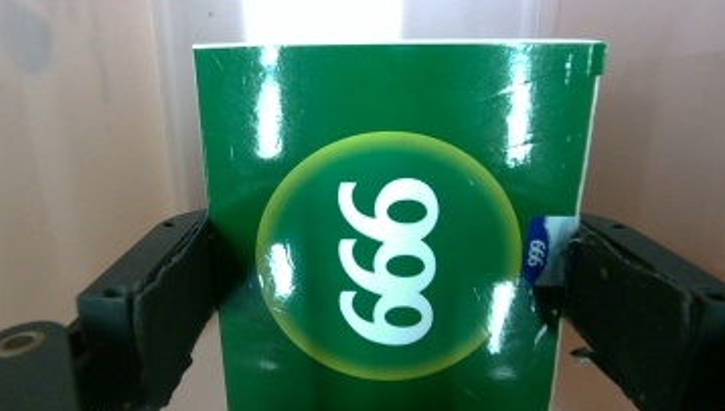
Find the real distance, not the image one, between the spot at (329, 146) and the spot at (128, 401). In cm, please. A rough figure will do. Close to 5 cm.
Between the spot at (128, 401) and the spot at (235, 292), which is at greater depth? Farther: the spot at (235, 292)
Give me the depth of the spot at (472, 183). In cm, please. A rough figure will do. I'd say 8 cm.
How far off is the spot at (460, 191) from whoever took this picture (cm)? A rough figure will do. 8 cm or so.
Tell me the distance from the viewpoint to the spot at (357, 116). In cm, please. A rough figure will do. Its depth is about 8 cm.
